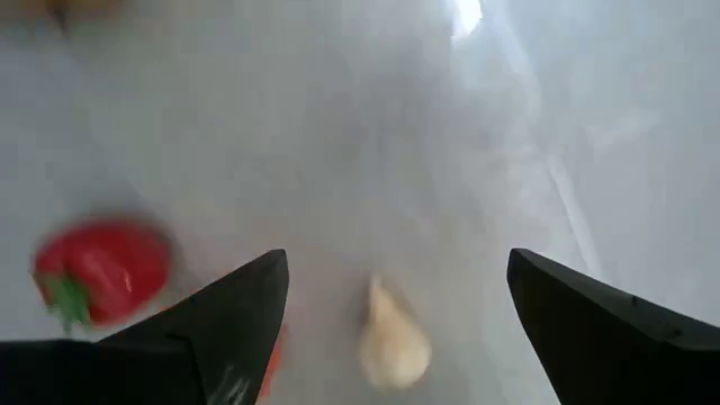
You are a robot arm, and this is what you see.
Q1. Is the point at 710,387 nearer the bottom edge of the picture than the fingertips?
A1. yes

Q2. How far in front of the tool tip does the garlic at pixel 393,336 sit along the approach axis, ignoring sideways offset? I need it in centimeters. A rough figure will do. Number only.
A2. 9

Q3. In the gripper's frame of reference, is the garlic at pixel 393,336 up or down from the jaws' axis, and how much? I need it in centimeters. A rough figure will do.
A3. down by 10

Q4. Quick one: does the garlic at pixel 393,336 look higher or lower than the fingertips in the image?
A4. lower

